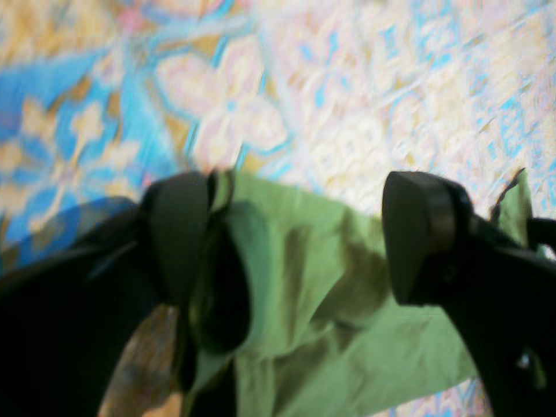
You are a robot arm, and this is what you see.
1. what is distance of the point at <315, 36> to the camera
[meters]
0.232 meters.
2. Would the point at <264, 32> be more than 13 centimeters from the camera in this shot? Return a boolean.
True
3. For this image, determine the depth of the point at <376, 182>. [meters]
0.266 meters.
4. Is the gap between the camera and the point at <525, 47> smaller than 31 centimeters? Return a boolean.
False
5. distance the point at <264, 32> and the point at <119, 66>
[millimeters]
94 millimeters.
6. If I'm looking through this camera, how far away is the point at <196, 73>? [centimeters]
18.2 centimeters.
